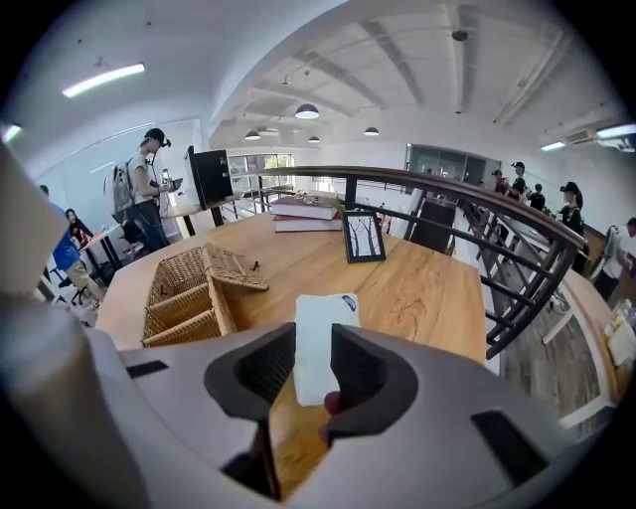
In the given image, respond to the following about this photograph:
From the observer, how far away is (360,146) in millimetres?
4748

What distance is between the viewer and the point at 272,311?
0.277 meters

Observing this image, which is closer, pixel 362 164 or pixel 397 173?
pixel 397 173

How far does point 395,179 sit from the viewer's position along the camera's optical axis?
2.192 ft

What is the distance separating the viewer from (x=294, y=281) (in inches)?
13.78

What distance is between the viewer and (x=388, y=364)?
5.2 cm

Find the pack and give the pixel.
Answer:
[321, 328]

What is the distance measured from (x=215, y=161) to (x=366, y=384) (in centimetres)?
166.8

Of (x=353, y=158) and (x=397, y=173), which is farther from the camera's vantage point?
(x=353, y=158)

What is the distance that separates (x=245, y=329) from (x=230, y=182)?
155.2 centimetres

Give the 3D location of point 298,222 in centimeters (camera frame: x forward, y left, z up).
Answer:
(57.4, 7.0, 11.9)

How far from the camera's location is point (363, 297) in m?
0.304

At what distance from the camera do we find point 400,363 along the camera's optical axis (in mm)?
51

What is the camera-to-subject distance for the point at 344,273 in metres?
0.372

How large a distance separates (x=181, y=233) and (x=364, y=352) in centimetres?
395.1

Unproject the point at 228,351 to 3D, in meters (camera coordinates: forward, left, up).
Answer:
(0.058, 0.042, -0.047)

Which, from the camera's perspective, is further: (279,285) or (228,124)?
(228,124)

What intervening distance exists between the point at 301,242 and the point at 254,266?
0.194 m
